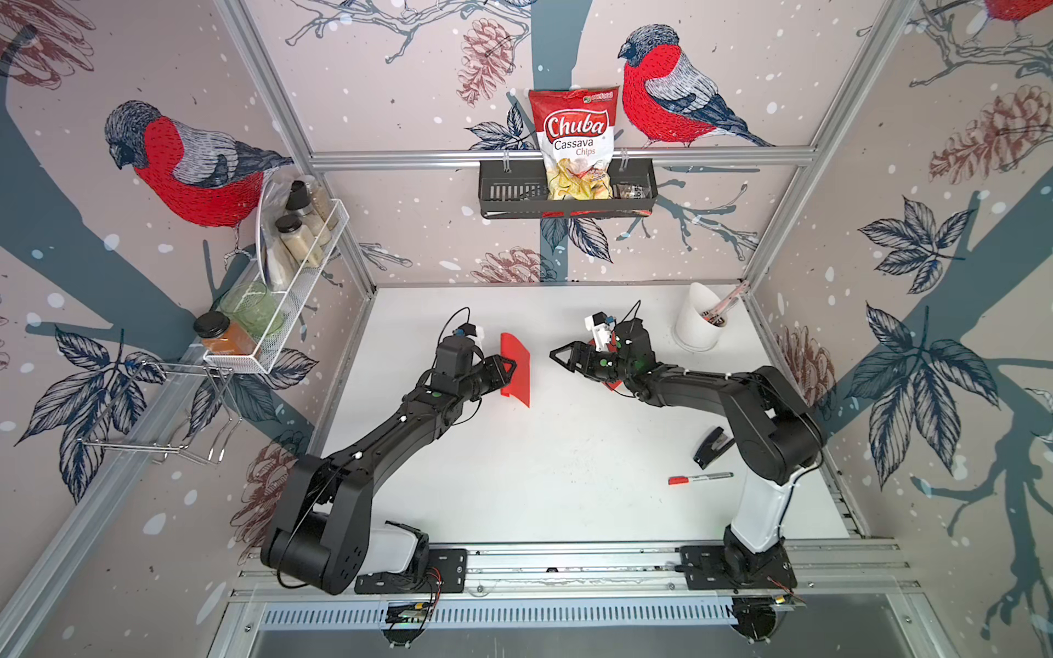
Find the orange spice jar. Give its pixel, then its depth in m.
(220, 335), 0.605 m
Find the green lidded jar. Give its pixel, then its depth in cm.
(249, 301), 72.6 cm
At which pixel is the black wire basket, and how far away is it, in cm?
(508, 189), 95.6 cm
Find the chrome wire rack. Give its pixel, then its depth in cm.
(170, 408), 57.1 cm
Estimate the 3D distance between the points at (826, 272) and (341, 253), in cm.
125.9
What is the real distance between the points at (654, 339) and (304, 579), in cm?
91.6
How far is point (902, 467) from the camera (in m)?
0.764
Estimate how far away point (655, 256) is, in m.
1.220
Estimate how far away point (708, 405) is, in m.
0.603
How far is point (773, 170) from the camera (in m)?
1.021
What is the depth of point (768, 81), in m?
0.845
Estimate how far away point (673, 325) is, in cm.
110.2
